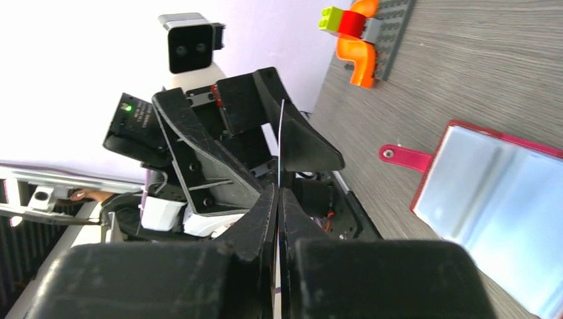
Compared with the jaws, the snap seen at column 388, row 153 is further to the right in the image.
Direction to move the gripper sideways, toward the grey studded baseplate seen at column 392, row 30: right.
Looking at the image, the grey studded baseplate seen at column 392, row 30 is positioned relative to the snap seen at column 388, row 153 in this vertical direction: up.
